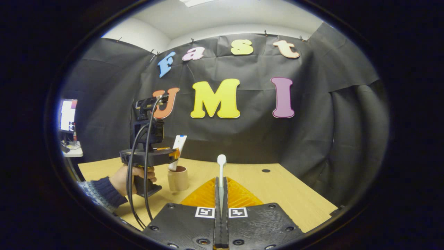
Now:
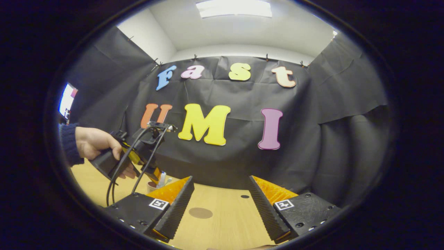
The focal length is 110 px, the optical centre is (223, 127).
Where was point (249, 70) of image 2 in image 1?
[250, 45]
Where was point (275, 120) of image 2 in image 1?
[286, 88]
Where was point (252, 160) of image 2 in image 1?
[269, 131]
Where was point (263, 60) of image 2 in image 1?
[262, 36]
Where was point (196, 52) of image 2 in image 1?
[191, 36]
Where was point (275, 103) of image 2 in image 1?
[283, 72]
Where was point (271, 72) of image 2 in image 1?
[273, 45]
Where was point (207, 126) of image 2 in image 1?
[219, 100]
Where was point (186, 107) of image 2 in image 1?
[193, 86]
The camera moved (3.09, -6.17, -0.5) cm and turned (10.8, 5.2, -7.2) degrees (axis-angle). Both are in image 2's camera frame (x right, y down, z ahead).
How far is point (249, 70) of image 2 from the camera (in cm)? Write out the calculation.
In image 1: (250, 45)
Lens distortion: too large to triangulate
Depth ≈ 88.1 cm
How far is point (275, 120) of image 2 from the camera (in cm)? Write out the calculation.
In image 1: (286, 88)
Lens distortion: too large to triangulate
Depth ≈ 65.8 cm
